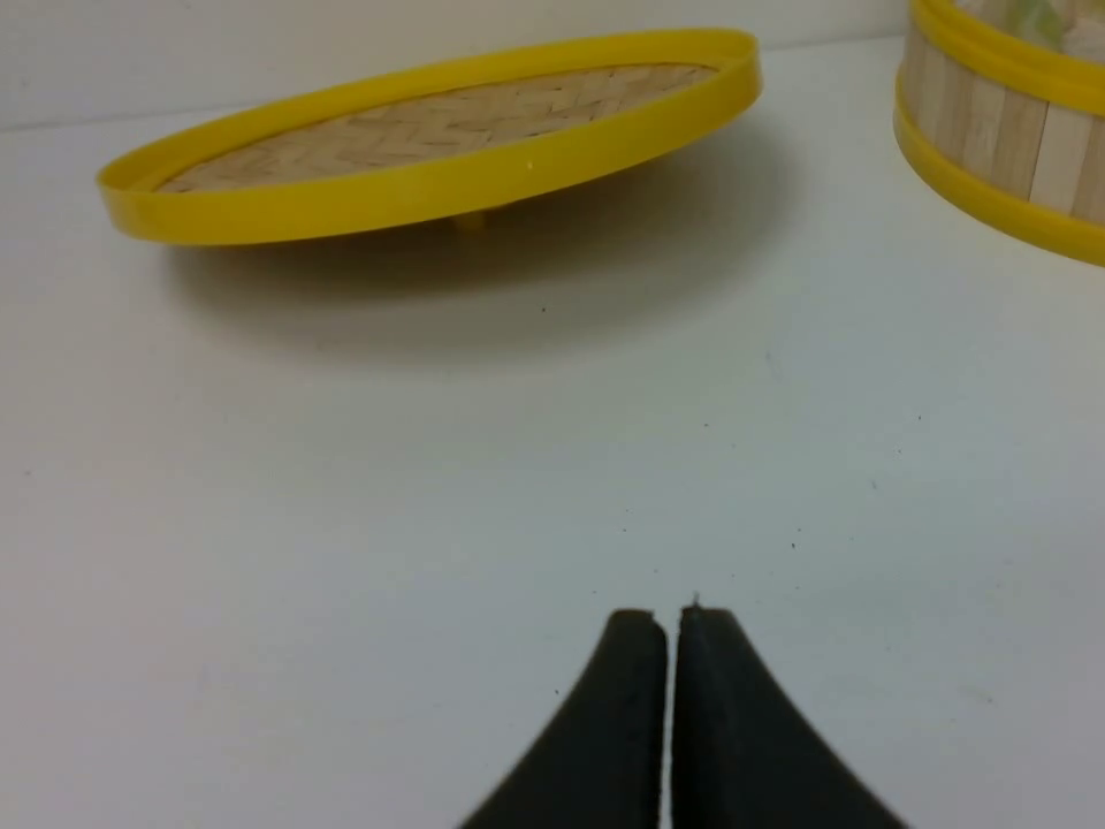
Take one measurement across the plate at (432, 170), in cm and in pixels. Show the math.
Actual size ≈ 22.9 cm
Opposite edges: (107, 209), (759, 79)
Size in pixels = sqrt((759 - 107)^2 + (209 - 79)^2) = 665 px
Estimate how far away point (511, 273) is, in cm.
41.5
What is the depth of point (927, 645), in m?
0.274
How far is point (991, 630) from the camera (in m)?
0.277
